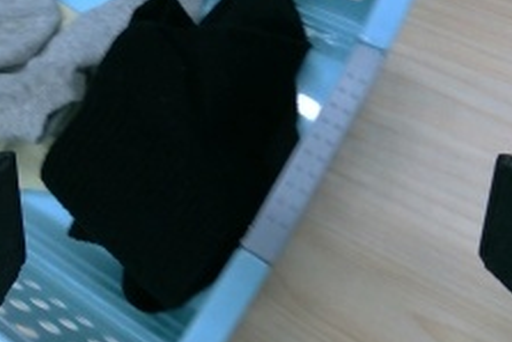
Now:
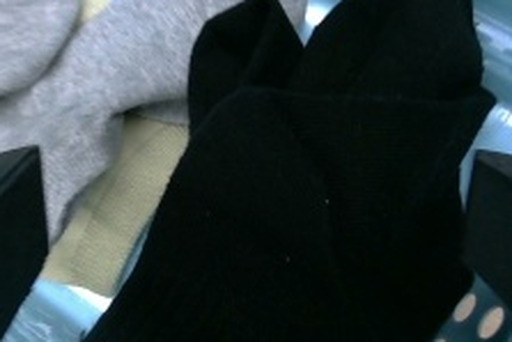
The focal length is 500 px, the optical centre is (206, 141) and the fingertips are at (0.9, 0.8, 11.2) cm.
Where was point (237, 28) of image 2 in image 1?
[150, 8]
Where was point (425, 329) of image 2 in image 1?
[273, 171]
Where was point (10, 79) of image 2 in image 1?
[14, 53]
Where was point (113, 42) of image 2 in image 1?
[79, 33]
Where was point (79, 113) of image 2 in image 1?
[56, 66]
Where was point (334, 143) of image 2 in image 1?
[197, 55]
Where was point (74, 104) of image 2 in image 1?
[53, 62]
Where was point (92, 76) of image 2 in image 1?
[65, 50]
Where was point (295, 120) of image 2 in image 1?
[173, 42]
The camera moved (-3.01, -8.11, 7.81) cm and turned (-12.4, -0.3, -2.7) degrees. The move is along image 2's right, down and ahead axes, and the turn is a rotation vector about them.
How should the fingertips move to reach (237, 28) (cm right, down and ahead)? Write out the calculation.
Same point in image 1: (150, 8)
Lens distortion: small
With the camera's turn undone = (150, 8) rotated by (12.4, 0.3, 2.7) degrees = (157, -120)
Shift in y = -120 − 28 = -148 px
Pixels from centre = -120 − 141 = -261 px
Depth = (focal length × move down − pixels from centre × move ahead) ÷ shift = (500 × (-8.11) − (-261) × 7.81) ÷ (-148) = (-4055 − (-2038.41)) ÷ (-148) = -2016.59 ÷ (-148) = 13.6 cm
Right of the camera = (x − centre x) × depth ÷ focal length = (237 − 206) × 13.6 ÷ 500 = 0.8 cm
Down from the camera = (y − centre y) × depth ÷ focal length = (28 − 141) × 13.6 ÷ 500 = -3.1 cm
Offset = (right, down, depth) − fingertips = (0.8, -3.1, 13.6) − (0.9, 0.8, 11.2) = (-0.1, -3.9, 2.4) cm
Is that point where the fingertips would close? no
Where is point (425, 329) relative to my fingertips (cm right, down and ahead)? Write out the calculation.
Same point in image 1: (273, 171)
Lens distortion: small
With the camera's turn undone = (273, 171) rotated by (12.4, 0.3, 2.7) degrees = (277, 65)
Shift in y = 65 − 329 = -264 px
Pixels from centre = 65 − 141 = -76 px
Depth = (focal length × move down − pixels from centre × move ahead) ÷ shift = (500 × (-8.11) − (-76) × 7.81) ÷ (-264) = (-4055 − (-593.56)) ÷ (-264) = -3461.44 ÷ (-264) = 13.1 cm
Right of the camera = (x − centre x) × depth ÷ focal length = (425 − 206) × 13.1 ÷ 500 = 5.7 cm
Down from the camera = (y − centre y) × depth ÷ focal length = (329 − 141) × 13.1 ÷ 500 = 4.9 cm
Offset = (right, down, depth) − fingertips = (5.7, 4.9, 13.1) − (0.9, 0.8, 11.2) = (4.8, 4.1, 1.9) cm
Is that point where the fingertips would close? no
